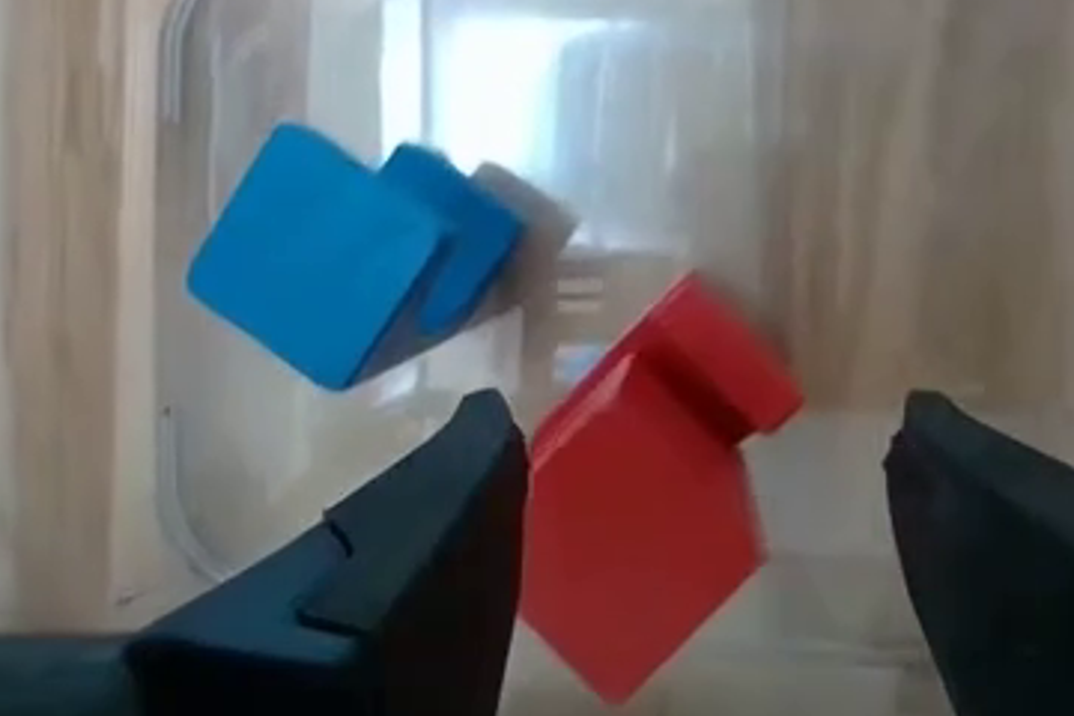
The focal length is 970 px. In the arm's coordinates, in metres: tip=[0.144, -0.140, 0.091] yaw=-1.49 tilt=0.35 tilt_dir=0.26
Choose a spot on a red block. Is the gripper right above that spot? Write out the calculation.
Red block: at (651, 490)
Where the gripper would land: (697, 385)
Gap right in the picture ≈ -0.007 m
Gap up in the picture ≈ -0.014 m
Picture right, in the arm's axes = (cos(yaw), sin(yaw)) = (cos(-1.49), sin(-1.49)) = (0.081, -0.997)
Picture up, in the arm's axes = (-sin(yaw), cos(yaw)) = (0.997, 0.081)
Move = gap right × picture right + gap up × picture up = -0.007 × (0.081, -0.997) + (-0.014) × (0.997, 0.081) = (-0.015, 0.006) m
New position = tip + move = (0.144, -0.140) + (-0.015, 0.006) = (0.129, -0.134) m
Length of the move = √((-0.015)² + 0.006²) = 0.016 m
Lined up (within 0.02 m)? 0.016 < 0.02, so yes
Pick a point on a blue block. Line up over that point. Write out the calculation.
Blue block: at (353, 267)
Where the gripper would land: (697, 385)
Gap right in the picture ≈ -0.049 m
Gap up in the picture ≈ 0.021 m
Picture right, in the arm's axes = (cos(yaw), sin(yaw)) = (cos(-1.49), sin(-1.49)) = (0.081, -0.997)
Picture up, in the arm's axes = (-sin(yaw), cos(yaw)) = (0.997, 0.081)
Move = gap right × picture right + gap up × picture up = -0.049 × (0.081, -0.997) + 0.021 × (0.997, 0.081) = (0.017, 0.051) m
New position = tip + move = (0.144, -0.140) + (0.017, 0.051) = (0.161, -0.089) m
Length of the move = √(0.017² + 0.051²) = 0.054 m
Already lined up (within 0.02 m)? 0.054 ≥ 0.02, so no
